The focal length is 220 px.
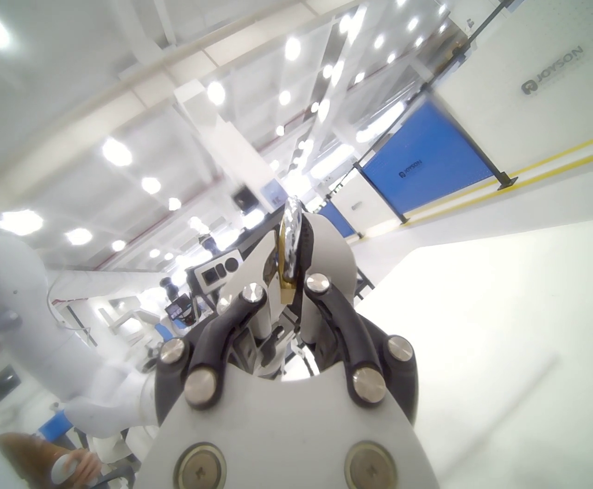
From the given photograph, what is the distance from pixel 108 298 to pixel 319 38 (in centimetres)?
714.1

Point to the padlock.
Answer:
(283, 277)

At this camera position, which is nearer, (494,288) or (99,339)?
(494,288)

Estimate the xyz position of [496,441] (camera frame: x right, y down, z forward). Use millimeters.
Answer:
(189, 193, 179)

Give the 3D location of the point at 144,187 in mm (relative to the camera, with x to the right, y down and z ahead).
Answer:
(-2729, -862, 4003)

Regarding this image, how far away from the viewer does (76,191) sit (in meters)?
3.138

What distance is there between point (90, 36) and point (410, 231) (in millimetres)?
4234

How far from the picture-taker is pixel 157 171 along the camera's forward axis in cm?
390.9

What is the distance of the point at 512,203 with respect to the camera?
1555 mm

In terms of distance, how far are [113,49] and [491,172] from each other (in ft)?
13.536

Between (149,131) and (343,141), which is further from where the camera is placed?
(343,141)

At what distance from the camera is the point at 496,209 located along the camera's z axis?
167.4cm

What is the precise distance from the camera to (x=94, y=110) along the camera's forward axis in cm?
246.7

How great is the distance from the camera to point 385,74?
5277 mm

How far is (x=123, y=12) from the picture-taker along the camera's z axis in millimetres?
2029

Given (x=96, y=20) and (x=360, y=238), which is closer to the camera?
(x=96, y=20)

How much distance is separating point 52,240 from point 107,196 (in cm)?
118.4

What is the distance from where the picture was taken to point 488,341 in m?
0.274
